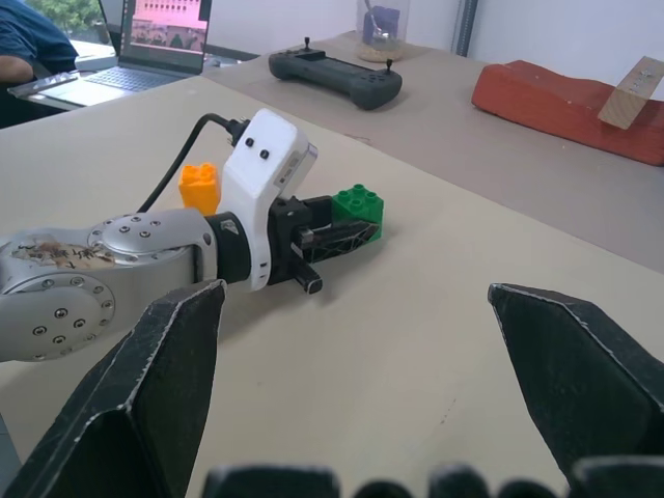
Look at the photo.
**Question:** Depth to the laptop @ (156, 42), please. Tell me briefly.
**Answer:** Around 37.9 inches.

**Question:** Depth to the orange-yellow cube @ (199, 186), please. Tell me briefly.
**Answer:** Around 13.1 inches.

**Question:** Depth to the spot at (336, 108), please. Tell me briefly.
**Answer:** Around 22.1 inches.

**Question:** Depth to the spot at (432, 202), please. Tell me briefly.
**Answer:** Around 15.2 inches.

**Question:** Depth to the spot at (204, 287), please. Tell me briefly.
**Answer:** Around 3.7 inches.

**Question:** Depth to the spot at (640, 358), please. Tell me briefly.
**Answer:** Around 2.5 inches.

